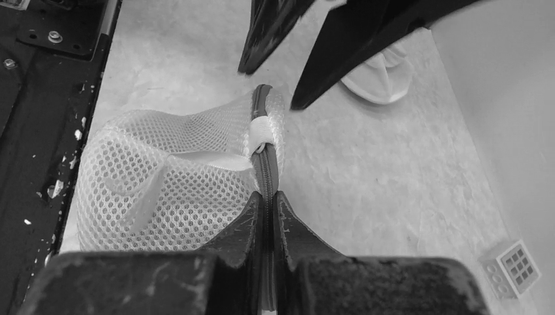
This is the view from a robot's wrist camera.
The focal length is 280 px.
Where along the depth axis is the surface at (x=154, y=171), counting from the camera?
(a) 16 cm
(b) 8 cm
(a) 16 cm
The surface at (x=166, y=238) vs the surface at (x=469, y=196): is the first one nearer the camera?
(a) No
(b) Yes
(b) Yes
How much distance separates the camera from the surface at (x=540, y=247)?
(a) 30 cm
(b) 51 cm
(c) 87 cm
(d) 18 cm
(b) 51 cm
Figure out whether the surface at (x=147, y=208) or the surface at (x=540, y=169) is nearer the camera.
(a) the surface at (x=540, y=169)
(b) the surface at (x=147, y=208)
(b) the surface at (x=147, y=208)
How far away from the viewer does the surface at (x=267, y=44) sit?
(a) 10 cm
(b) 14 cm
(b) 14 cm
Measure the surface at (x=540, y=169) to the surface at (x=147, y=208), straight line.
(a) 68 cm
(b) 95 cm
(a) 68 cm
